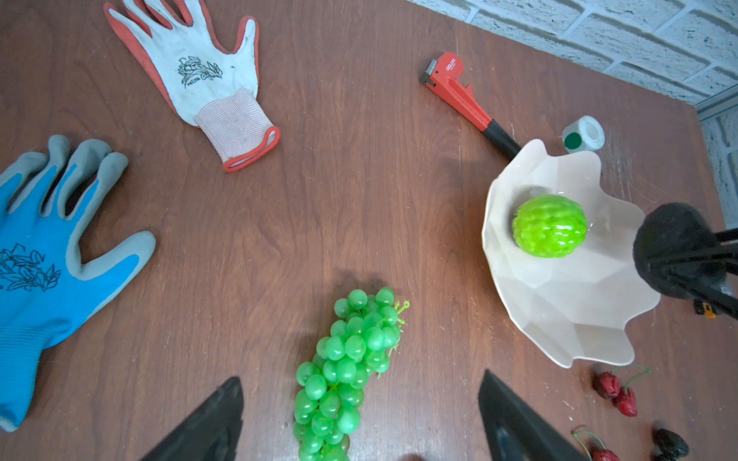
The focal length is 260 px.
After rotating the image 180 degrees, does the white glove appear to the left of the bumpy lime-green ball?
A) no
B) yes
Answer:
A
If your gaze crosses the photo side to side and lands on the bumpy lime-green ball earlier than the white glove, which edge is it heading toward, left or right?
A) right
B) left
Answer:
B
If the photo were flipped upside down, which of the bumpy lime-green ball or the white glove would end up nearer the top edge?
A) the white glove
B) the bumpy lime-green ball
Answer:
B
